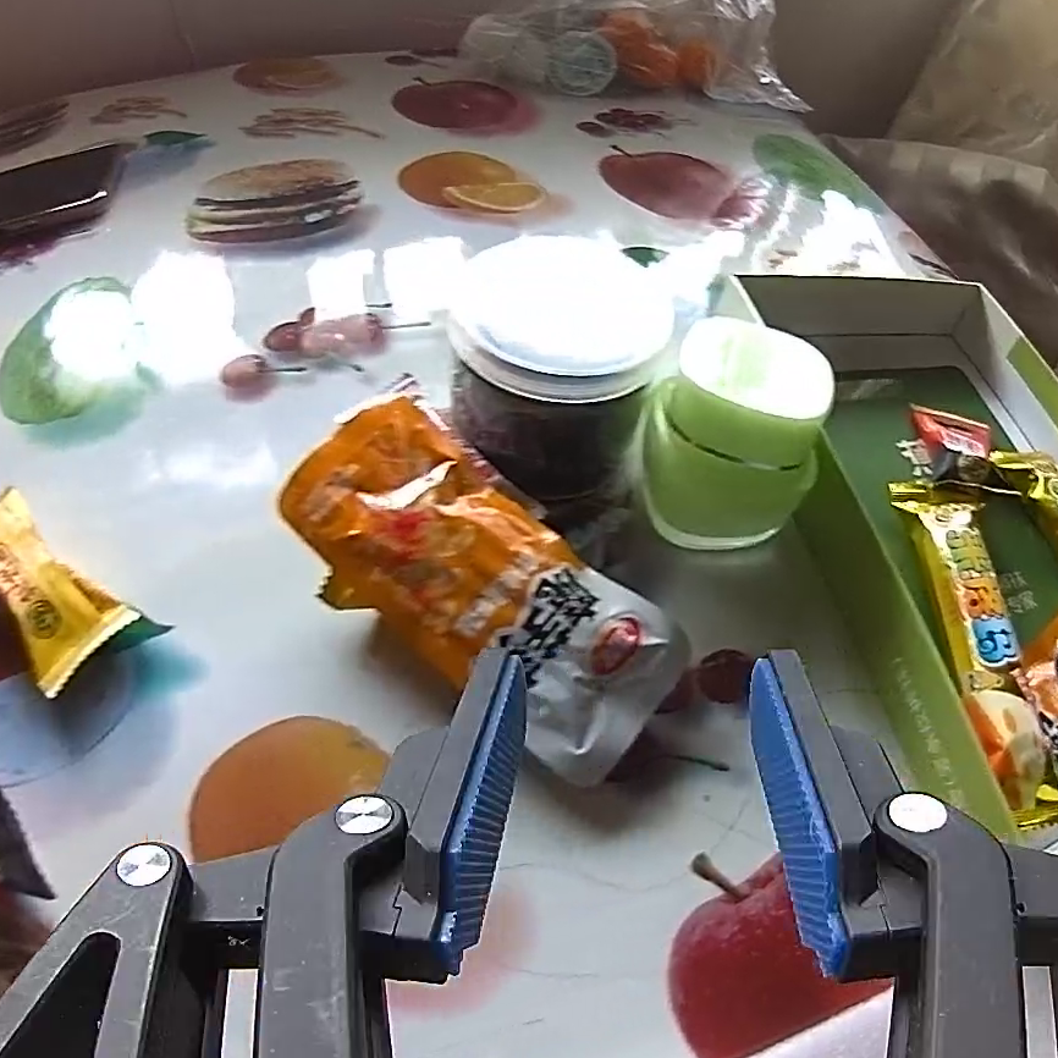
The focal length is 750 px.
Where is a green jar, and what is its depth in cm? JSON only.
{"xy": [736, 444], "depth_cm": 21.5}
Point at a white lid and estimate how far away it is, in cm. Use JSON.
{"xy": [556, 383], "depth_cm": 21.2}
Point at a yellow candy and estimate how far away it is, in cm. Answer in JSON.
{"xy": [39, 594], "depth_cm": 17.1}
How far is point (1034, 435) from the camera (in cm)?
32.1
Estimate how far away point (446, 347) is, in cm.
29.2
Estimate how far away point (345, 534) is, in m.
0.198
